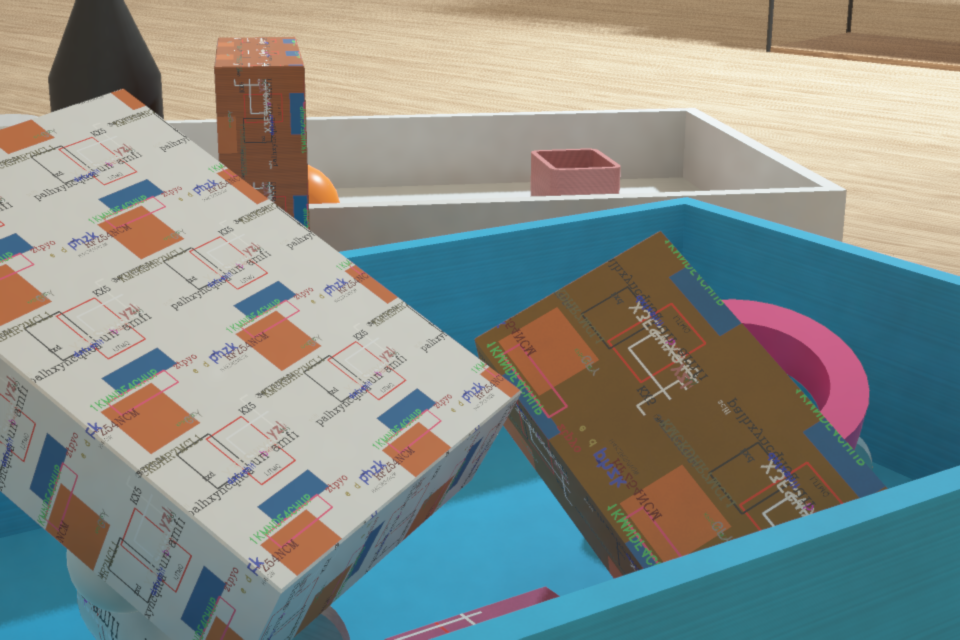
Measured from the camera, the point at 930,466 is seventy-nine centimetres away.
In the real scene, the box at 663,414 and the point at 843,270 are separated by twenty-nine centimetres, point to point.
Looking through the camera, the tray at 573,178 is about one hundred thirty-six centimetres away.
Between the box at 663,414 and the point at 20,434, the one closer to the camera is the point at 20,434.
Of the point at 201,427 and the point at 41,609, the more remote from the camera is the point at 41,609.
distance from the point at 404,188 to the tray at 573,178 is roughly twenty-one centimetres
